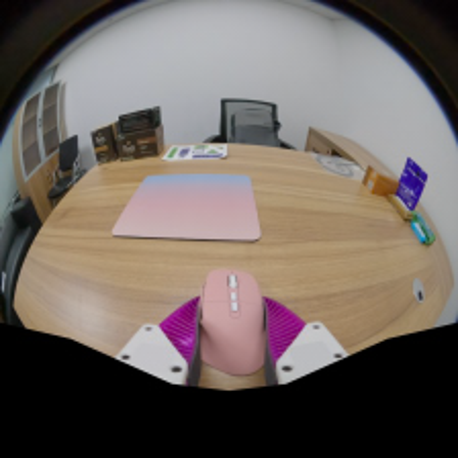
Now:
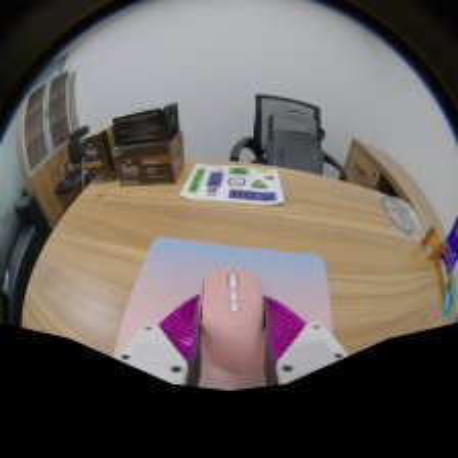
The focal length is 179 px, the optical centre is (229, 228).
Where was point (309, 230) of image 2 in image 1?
[243, 167]
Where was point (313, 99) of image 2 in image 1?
[274, 98]
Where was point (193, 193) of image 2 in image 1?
[170, 158]
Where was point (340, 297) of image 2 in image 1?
[262, 193]
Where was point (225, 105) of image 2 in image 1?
[197, 111]
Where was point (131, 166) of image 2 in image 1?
[130, 146]
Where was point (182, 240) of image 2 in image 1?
[163, 175]
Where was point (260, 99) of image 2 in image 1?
[225, 102]
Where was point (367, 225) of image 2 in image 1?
[294, 167]
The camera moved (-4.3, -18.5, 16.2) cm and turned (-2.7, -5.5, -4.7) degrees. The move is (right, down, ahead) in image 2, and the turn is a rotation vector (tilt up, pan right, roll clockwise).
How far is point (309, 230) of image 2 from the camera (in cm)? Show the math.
In image 1: (243, 167)
Lens distortion: too large to triangulate
Depth by eye: about 29.2 cm
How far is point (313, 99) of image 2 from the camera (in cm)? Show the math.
In image 1: (274, 98)
Lens distortion: too large to triangulate
Depth by eye: about 102.6 cm
